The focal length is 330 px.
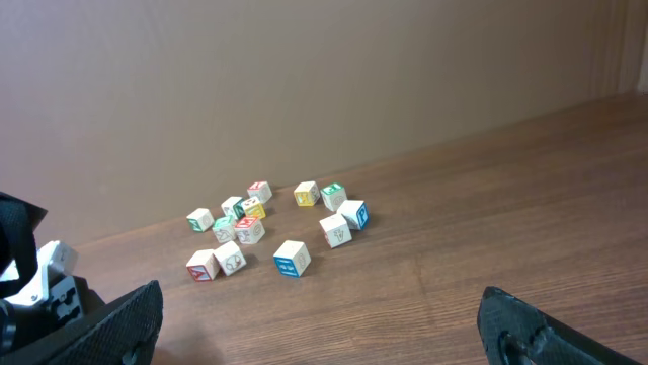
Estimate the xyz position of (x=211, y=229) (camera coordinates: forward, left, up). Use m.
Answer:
(0.579, 0.193, -0.085)

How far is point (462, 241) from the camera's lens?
0.367 metres

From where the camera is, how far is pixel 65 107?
0.572 m

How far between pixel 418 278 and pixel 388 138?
32.6cm

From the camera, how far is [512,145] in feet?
1.719

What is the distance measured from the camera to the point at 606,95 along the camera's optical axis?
1.902 feet

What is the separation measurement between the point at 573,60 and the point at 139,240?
84.4cm

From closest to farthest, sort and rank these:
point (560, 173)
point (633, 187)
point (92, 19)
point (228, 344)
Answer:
point (228, 344) → point (633, 187) → point (560, 173) → point (92, 19)

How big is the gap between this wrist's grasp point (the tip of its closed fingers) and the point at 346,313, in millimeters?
252

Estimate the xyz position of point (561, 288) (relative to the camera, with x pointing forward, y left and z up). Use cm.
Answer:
(28.0, -20.8, -9.2)

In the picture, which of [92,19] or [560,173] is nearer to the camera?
[560,173]

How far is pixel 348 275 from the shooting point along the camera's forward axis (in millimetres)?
374

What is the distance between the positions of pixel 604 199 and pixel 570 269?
0.124 m

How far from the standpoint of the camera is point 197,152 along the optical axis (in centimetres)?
61.5

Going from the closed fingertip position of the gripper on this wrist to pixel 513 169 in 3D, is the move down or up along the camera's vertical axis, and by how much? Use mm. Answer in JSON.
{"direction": "up", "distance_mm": 51}

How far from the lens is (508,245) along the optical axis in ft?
1.115

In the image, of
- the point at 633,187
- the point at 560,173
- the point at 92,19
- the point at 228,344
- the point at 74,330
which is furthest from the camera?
the point at 92,19

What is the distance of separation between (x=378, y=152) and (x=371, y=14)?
0.235 m

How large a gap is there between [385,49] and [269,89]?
0.205 m

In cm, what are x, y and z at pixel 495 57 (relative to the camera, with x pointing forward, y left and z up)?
(54.9, -29.5, 20.9)

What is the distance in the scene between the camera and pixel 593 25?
52.9 centimetres

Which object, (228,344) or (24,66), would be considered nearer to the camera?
(228,344)

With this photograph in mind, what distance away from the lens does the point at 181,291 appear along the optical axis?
17.35 inches

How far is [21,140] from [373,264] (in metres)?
0.669

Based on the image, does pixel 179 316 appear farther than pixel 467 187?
No

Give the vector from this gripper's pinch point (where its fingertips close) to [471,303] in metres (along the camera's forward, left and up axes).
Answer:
(0.199, -0.136, -0.075)

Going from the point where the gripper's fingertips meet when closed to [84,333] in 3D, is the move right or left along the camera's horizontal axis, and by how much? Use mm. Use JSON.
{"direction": "left", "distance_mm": 47}
